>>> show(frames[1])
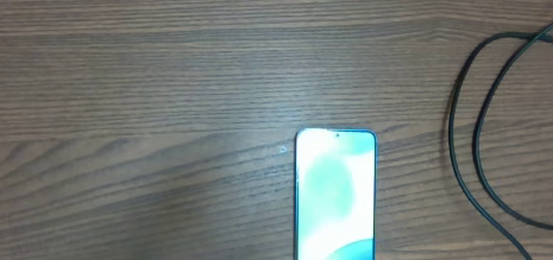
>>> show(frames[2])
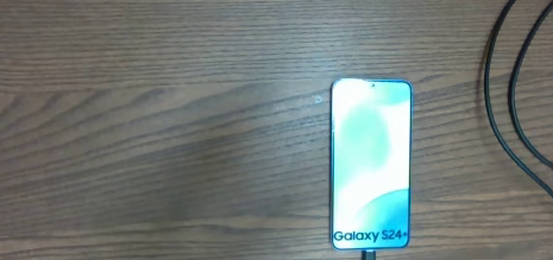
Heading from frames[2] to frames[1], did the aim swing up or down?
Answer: up
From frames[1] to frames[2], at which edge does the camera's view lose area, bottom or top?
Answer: top
